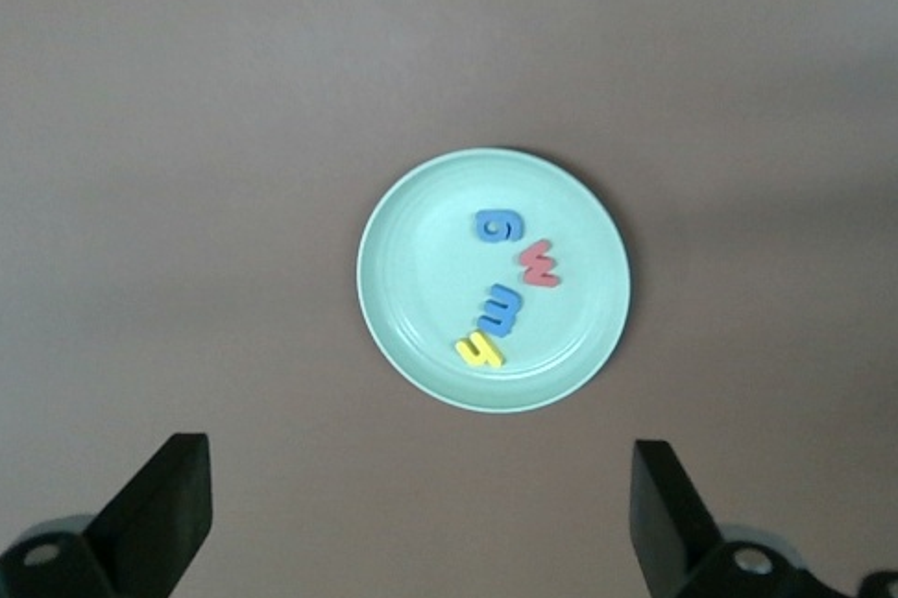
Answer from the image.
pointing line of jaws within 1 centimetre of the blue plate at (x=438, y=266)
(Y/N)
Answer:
N
